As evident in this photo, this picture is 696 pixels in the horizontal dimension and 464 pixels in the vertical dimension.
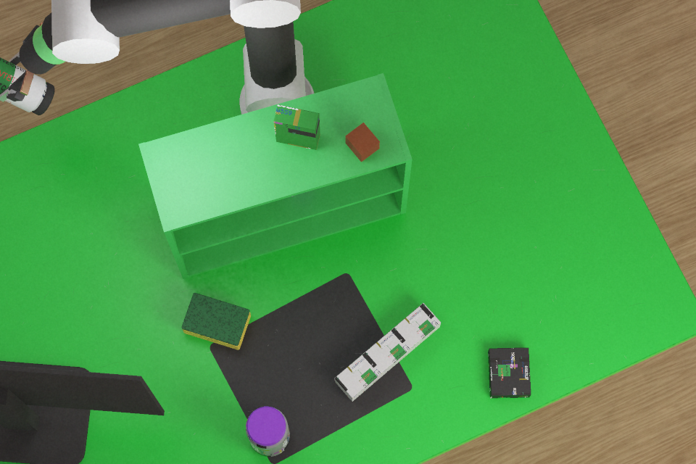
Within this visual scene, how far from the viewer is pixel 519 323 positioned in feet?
9.29

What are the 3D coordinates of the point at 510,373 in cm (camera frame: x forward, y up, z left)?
(278.0, -23.9, -27.4)

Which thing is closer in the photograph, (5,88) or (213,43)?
(5,88)

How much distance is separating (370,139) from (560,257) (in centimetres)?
48.7

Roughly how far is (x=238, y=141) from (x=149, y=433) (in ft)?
1.78

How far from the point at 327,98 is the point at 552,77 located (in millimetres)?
526

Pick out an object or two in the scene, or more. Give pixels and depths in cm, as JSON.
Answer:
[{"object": "block", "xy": [362, 142], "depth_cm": 256.4}]

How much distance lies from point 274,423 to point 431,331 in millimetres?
326

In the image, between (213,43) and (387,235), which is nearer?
(387,235)

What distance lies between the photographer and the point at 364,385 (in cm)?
276.4

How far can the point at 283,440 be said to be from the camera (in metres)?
2.68

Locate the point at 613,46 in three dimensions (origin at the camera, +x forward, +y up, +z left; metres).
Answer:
(3.919, 0.442, -0.634)

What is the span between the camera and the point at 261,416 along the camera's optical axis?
2666 mm

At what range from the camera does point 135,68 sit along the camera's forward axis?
3.90 metres

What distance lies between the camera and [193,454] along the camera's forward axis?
109.15 inches

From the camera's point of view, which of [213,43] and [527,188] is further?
[213,43]

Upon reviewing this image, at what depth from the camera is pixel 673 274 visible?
9.369 ft

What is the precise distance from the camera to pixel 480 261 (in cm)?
286.2
